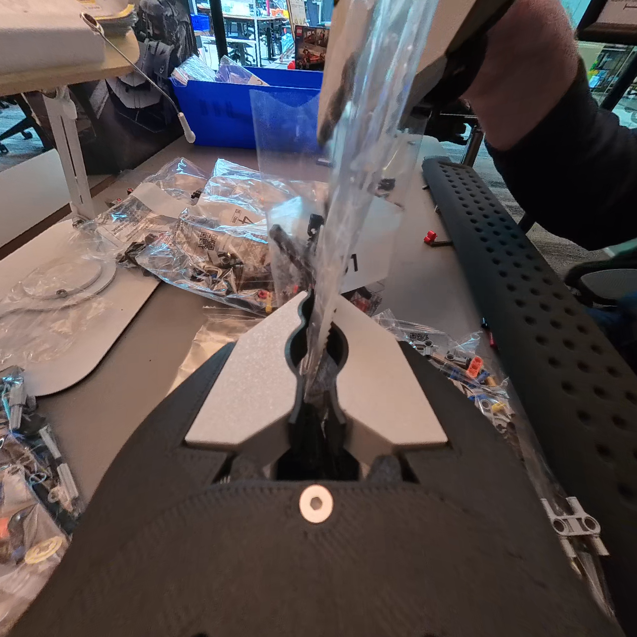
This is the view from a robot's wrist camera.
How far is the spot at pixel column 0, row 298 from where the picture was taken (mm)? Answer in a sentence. The camera is separated from the spot at pixel column 0, row 298 by 242 mm.
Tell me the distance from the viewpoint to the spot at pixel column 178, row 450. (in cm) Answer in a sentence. In camera coordinates, the spot at pixel column 178, row 450 has a depth of 6.2 cm.
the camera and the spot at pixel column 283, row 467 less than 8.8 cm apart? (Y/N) N
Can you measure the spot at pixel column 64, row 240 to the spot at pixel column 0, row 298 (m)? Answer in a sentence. As the crow flies, the spot at pixel column 64, row 240 to the spot at pixel column 0, row 298 is 0.093 m.
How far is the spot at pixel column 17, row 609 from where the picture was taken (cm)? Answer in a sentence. The depth of the spot at pixel column 17, row 609 is 11.4 cm.
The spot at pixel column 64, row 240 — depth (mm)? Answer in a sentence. The camera is separated from the spot at pixel column 64, row 240 by 303 mm.
